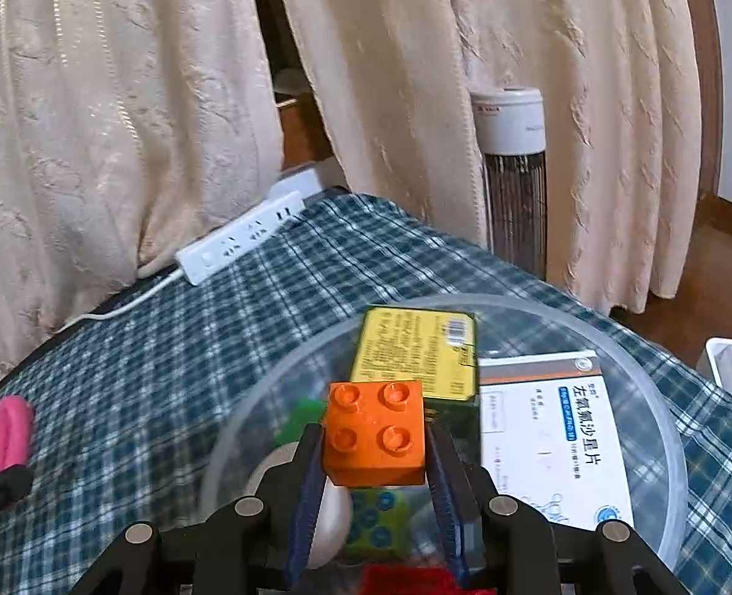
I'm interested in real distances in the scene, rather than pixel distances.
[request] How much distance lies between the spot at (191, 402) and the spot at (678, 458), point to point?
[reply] They're about 0.303 meters apart.
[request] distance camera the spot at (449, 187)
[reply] It's about 0.526 meters away.
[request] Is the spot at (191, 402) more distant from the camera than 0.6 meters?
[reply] No.
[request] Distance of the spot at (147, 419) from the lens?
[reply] It's about 0.255 meters away.
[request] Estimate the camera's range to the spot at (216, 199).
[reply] About 0.409 meters from the camera.
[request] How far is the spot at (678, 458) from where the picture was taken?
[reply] That's 0.106 meters.
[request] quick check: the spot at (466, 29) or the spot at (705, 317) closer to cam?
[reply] Closer: the spot at (466, 29)
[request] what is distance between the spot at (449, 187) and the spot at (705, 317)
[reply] Somewhere around 1.283 meters.
